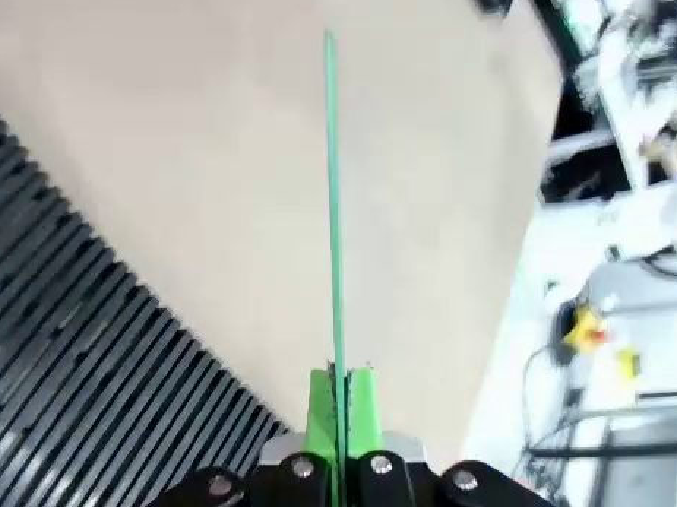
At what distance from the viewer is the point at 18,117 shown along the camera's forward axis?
0.22 m

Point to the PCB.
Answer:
(334, 192)

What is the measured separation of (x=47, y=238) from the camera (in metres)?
0.21

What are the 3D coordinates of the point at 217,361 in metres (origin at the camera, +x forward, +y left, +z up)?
(0.267, 0.063, -0.056)

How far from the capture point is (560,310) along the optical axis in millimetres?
1010

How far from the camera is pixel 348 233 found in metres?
0.39

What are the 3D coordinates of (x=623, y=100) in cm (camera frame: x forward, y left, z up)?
(196.4, -120.8, 65.5)

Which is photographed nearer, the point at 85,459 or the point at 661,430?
the point at 85,459

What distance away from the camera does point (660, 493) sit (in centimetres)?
91.6

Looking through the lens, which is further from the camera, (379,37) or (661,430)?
(661,430)

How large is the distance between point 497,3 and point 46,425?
70.5 centimetres

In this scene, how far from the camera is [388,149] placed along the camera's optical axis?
444mm

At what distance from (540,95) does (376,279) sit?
54.4cm

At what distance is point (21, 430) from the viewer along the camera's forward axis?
7.27 inches

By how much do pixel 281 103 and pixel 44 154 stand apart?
0.570 ft

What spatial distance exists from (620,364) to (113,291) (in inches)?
51.97

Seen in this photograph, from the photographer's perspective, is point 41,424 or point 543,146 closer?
point 41,424

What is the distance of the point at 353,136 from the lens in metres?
0.41
